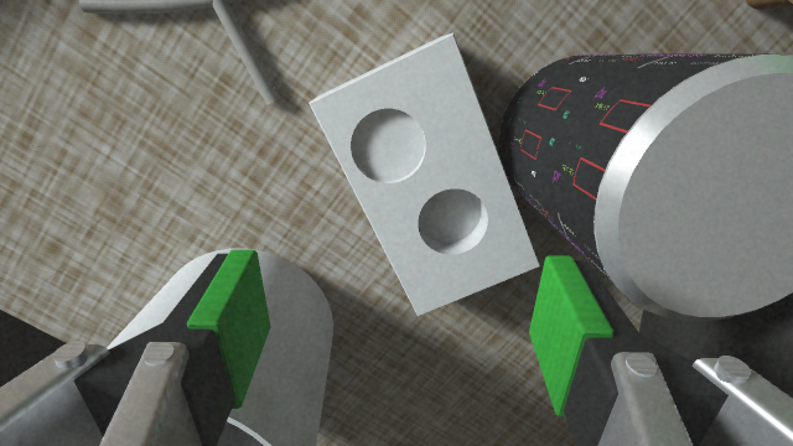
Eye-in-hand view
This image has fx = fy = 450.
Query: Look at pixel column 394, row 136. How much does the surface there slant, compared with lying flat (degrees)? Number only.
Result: 0
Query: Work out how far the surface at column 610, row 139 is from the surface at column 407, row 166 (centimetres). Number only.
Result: 8.9
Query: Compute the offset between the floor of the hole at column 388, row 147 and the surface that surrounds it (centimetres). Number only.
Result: 0.4
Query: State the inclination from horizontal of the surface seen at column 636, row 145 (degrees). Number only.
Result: 45
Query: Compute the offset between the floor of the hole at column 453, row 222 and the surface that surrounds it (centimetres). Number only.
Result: 1.3
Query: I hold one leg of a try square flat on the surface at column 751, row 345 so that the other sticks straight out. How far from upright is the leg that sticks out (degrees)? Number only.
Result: 86
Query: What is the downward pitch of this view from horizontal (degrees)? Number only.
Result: 69
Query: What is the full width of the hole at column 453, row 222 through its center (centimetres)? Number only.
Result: 3.1
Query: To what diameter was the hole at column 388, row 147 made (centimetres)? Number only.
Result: 3.1
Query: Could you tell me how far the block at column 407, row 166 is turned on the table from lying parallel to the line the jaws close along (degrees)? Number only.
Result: 65
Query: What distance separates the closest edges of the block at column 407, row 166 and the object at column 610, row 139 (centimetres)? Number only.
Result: 0.4
